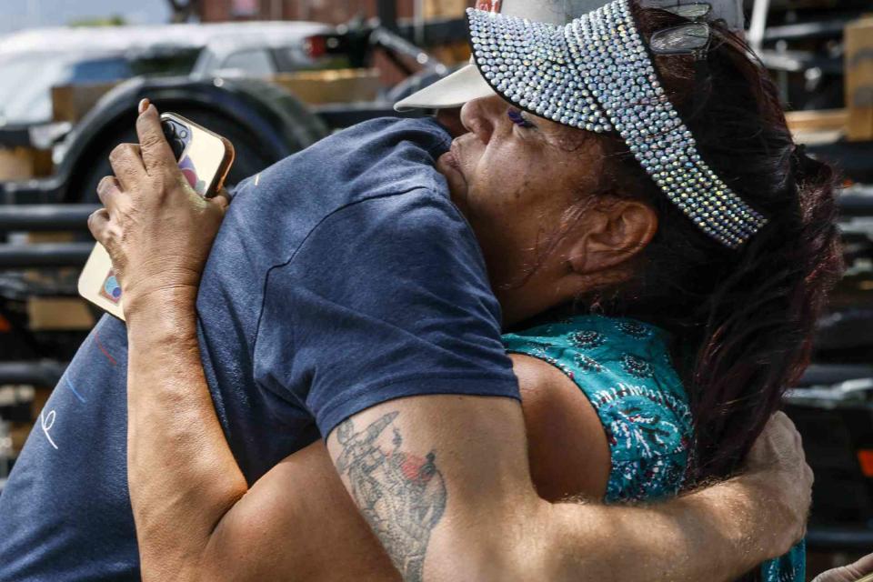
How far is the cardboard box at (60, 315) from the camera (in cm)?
483.2
